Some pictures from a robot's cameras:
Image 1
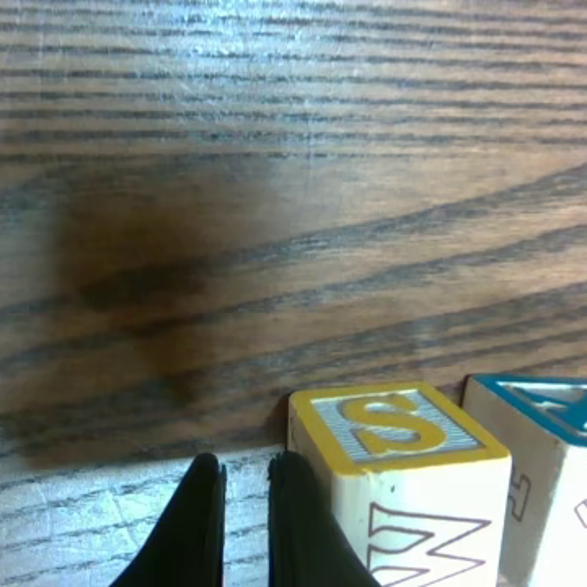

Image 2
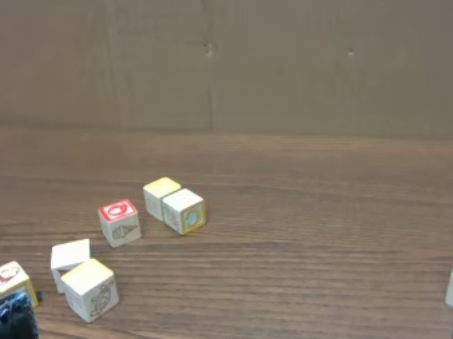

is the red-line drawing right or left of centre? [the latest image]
Left
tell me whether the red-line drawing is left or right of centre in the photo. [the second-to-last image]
Right
